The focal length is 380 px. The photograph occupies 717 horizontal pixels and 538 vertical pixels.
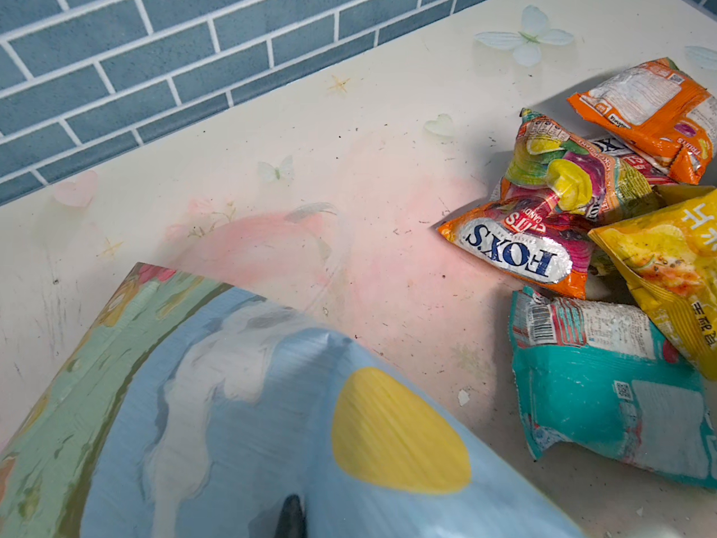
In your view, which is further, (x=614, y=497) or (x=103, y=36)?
(x=103, y=36)

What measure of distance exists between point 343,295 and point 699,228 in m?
0.27

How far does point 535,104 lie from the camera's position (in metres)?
0.49

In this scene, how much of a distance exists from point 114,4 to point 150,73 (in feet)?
0.23

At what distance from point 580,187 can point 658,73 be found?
0.638ft

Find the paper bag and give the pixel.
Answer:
(246, 420)

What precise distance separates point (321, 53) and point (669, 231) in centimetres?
41.5

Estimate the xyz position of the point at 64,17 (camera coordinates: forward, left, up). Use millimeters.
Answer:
(326, 272, 217)

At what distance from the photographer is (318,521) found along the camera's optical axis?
6.8 centimetres

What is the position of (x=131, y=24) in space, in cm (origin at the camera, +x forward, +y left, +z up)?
(36.2, 22.9, 22.7)

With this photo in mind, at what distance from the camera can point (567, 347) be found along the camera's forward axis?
30.6 centimetres

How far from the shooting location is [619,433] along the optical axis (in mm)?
286

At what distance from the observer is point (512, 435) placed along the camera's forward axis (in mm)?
317

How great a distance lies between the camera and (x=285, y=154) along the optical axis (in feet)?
1.43

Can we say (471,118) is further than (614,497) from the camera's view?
Yes

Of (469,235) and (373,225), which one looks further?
(373,225)

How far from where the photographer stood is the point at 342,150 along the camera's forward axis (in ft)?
1.45

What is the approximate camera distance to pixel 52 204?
38.8cm
